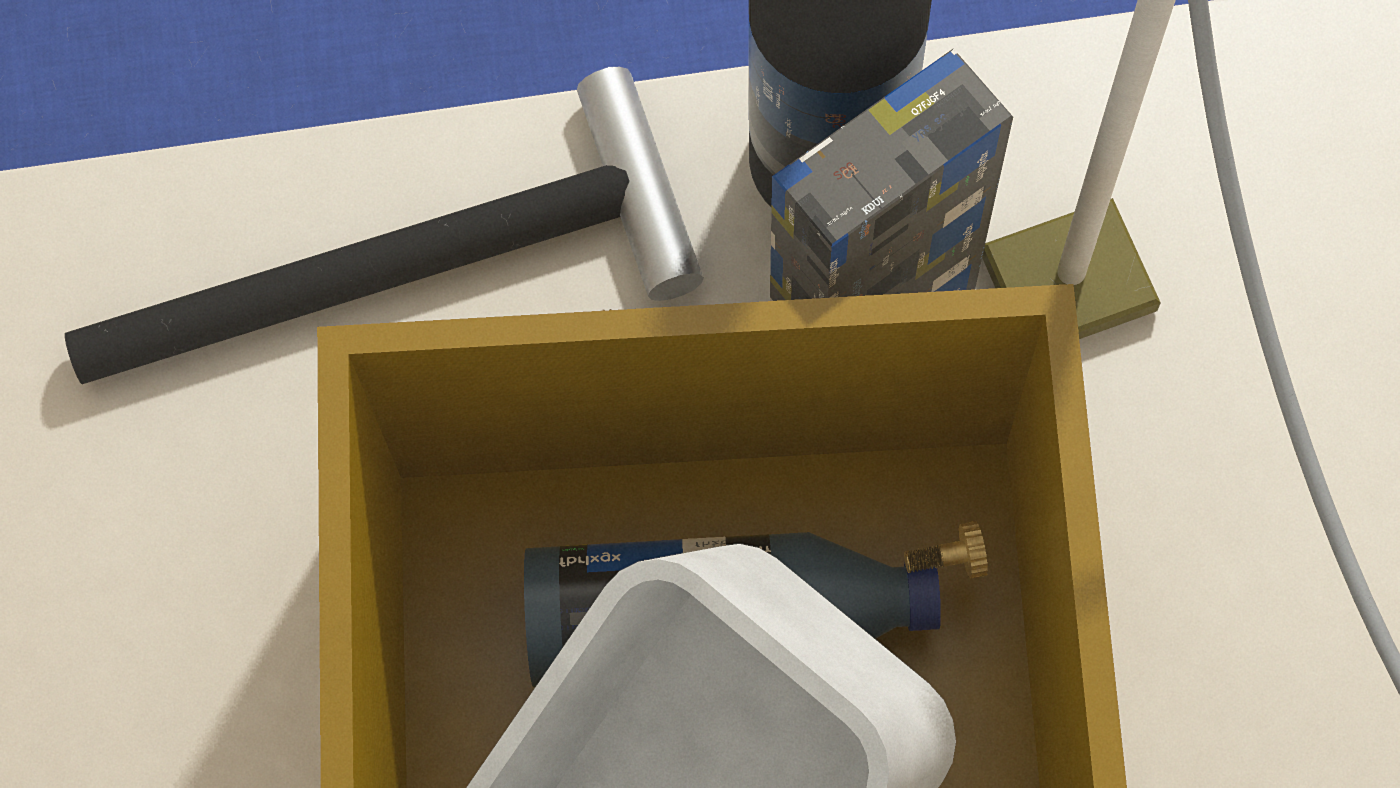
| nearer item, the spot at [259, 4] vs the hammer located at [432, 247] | The hammer located at [432, 247]. |
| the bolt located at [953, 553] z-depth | 45 inches. |
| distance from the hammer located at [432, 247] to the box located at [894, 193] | 11 inches. |
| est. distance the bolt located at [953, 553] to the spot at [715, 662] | 6 inches. |
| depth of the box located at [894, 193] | 41 inches. |
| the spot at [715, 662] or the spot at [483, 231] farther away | The spot at [483, 231]. |
